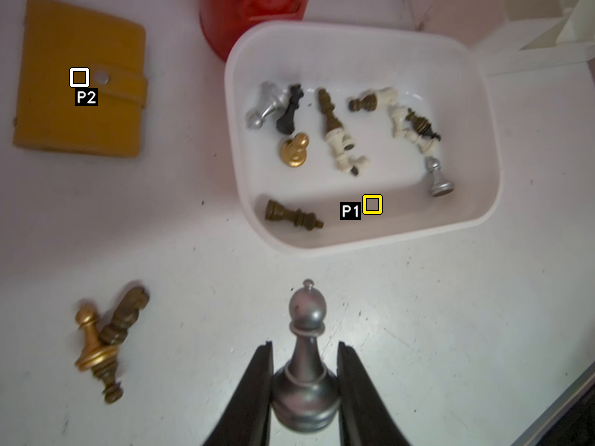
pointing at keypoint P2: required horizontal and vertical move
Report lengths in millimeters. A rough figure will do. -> left: 167 and up: 93
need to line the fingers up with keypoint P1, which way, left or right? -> right
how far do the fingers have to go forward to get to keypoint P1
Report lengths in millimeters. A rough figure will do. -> 181
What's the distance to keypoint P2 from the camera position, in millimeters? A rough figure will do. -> 187
